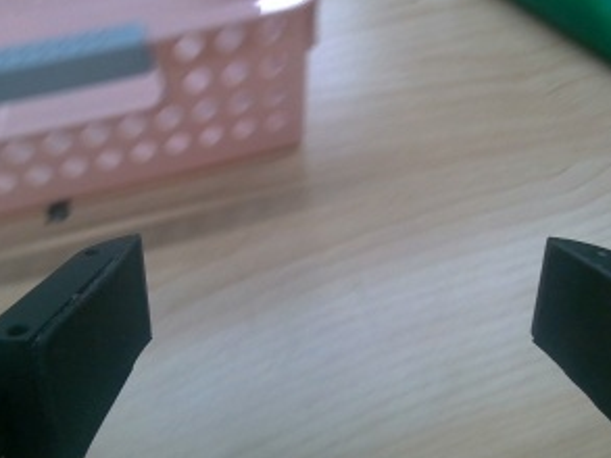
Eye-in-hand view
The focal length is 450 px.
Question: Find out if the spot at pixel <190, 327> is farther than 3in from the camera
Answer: yes

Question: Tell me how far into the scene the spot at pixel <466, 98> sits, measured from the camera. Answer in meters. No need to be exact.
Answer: 0.24m

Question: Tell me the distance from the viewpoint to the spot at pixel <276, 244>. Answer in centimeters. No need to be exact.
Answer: 20cm

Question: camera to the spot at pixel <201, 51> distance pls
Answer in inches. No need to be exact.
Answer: 7in

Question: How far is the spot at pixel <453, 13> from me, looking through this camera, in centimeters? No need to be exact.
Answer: 28cm

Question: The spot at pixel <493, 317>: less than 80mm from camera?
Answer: no

